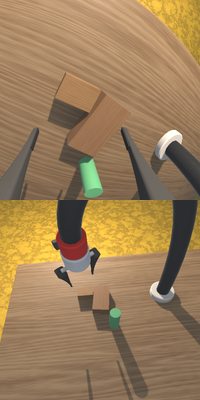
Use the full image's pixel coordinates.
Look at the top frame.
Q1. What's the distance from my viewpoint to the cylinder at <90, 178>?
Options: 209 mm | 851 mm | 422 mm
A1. 209 mm

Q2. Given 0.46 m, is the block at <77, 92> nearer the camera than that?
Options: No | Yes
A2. Yes

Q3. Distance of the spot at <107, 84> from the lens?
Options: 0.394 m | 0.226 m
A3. 0.226 m

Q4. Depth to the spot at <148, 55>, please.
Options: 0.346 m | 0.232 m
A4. 0.232 m

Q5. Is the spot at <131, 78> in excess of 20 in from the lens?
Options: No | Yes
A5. No

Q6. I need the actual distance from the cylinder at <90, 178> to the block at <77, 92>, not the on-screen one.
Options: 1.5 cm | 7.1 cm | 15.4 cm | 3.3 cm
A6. 15.4 cm

